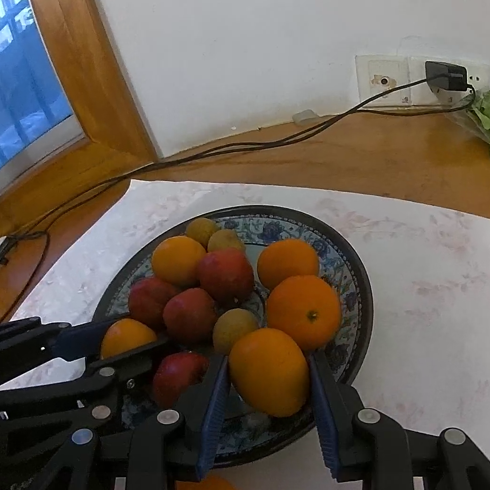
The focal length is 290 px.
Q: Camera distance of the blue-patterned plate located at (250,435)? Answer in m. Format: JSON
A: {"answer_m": 0.118}
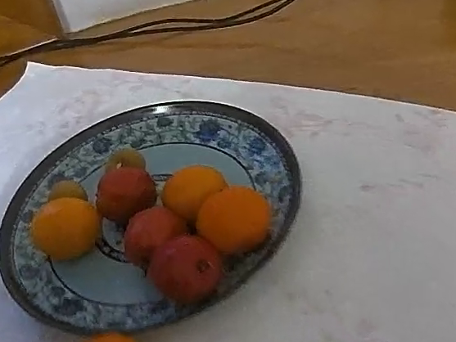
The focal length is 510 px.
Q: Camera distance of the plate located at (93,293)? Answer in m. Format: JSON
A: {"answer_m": 0.254}
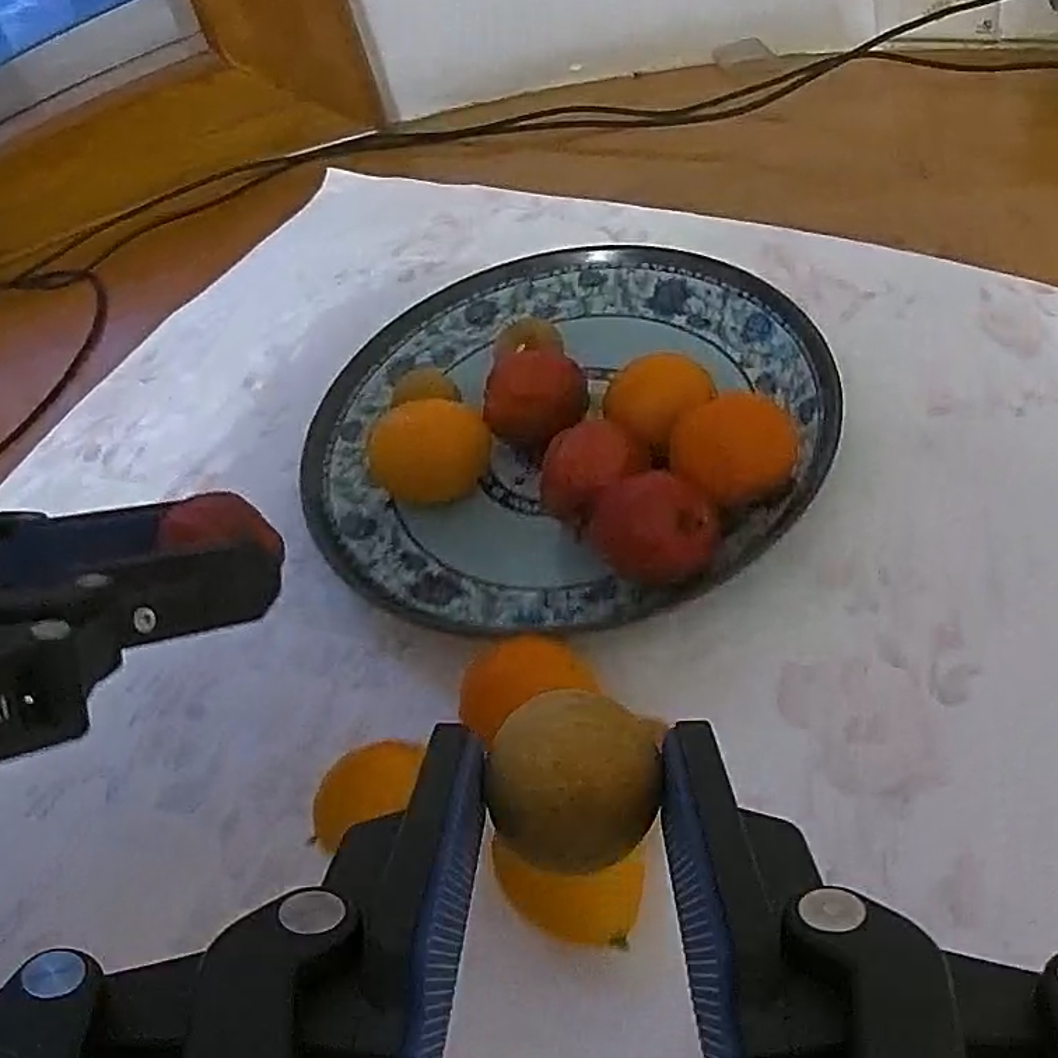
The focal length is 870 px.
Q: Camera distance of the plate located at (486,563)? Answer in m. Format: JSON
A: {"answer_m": 0.256}
